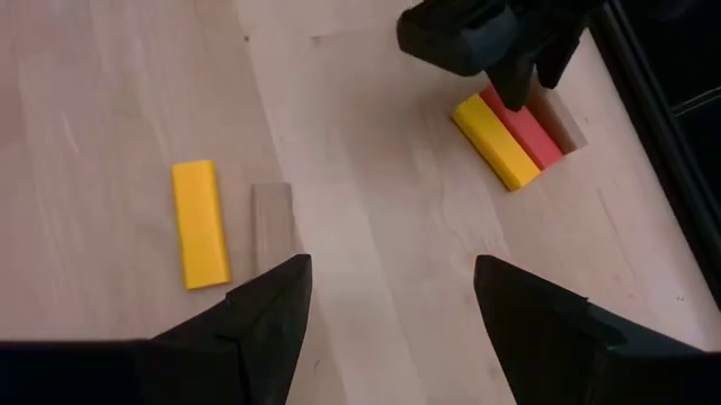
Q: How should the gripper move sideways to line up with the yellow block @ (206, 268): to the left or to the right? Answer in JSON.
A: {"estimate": "left"}
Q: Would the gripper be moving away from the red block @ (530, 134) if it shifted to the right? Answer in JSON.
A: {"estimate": false}
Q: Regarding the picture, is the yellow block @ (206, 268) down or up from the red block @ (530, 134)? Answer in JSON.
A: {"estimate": "down"}
